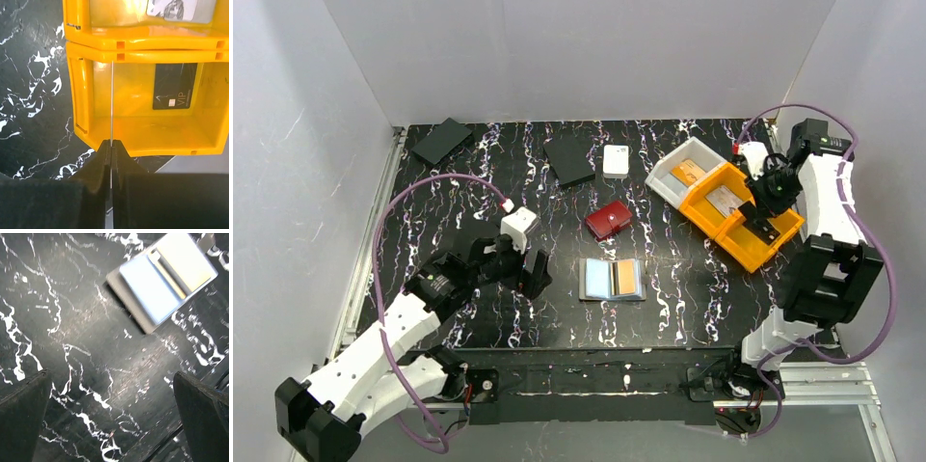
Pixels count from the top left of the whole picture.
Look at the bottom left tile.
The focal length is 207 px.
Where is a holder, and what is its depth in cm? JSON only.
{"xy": [126, 302], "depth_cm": 30.0}
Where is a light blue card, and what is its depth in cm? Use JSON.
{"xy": [150, 288], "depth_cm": 29.9}
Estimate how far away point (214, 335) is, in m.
0.333
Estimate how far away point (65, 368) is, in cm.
28.9
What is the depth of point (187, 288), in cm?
30.8
